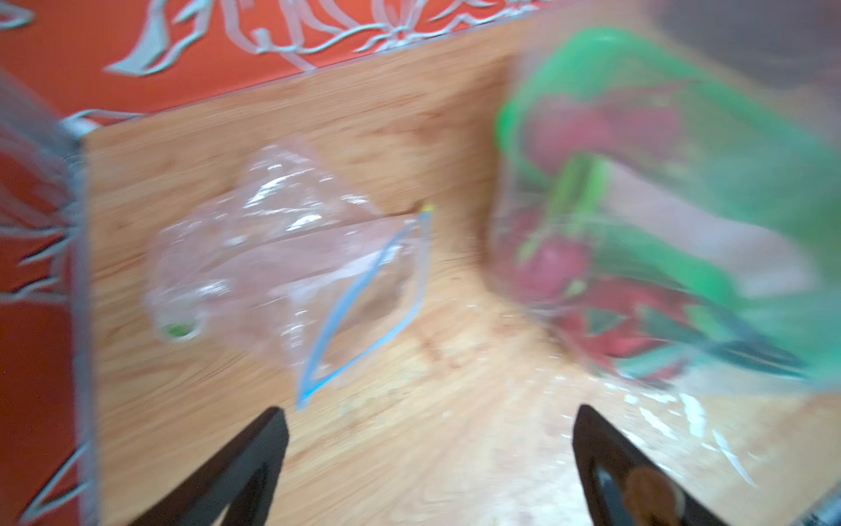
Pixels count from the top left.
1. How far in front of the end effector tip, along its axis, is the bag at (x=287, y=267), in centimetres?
Projected onto the approach axis, the distance from the fingertips to the bag at (x=287, y=267) comes to 24.2 cm.
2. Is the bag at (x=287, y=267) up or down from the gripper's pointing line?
In the end effector's frame, pointing straight at the bag at (x=287, y=267) requires the gripper to move down.
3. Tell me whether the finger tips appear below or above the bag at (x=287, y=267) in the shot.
The finger tips appear below the bag at (x=287, y=267) in the shot.
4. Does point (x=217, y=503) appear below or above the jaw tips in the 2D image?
Point (x=217, y=503) appears below the jaw tips in the 2D image.
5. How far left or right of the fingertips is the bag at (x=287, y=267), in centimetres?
The side offset from the fingertips to the bag at (x=287, y=267) works out to 16.3 cm left.
